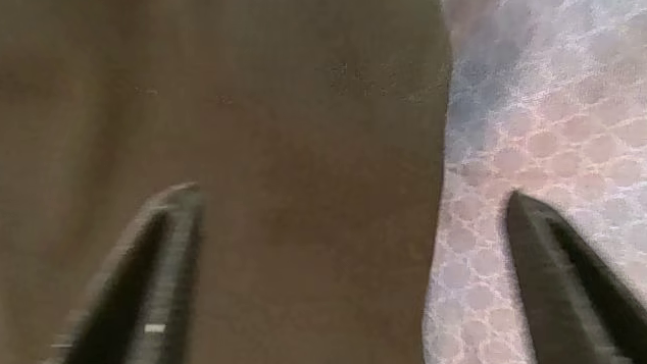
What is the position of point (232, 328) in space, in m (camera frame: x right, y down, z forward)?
(-0.024, 0.038, 0.170)

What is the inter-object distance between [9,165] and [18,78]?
0.080ft

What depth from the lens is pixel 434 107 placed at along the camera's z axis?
14.6 centimetres

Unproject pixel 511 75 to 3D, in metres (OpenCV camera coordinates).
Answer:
(0.039, -0.022, 0.140)

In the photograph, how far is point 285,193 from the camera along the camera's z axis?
15.9 cm

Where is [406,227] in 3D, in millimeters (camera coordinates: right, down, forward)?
(19, 11, 156)

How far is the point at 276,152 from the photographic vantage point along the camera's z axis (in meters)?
0.155

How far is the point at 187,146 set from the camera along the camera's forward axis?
16.2cm

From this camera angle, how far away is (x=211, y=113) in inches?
6.18

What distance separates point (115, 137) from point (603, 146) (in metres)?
0.114

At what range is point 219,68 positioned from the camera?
15.2 centimetres

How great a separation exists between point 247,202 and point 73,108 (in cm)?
5.0

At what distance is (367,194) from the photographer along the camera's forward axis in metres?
0.154

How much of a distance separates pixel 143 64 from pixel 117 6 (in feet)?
0.047

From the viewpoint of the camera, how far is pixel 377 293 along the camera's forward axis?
16.4 cm

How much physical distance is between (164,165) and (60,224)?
3.6 cm

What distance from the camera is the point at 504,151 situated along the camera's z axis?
0.146m

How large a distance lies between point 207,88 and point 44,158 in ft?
0.167
